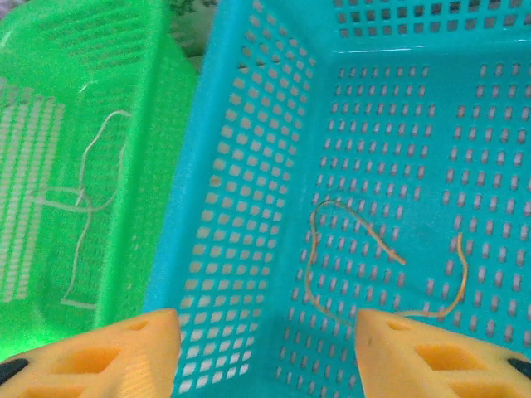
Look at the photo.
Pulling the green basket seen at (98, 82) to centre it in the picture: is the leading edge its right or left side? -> right
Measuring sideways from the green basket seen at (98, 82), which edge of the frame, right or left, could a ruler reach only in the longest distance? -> right
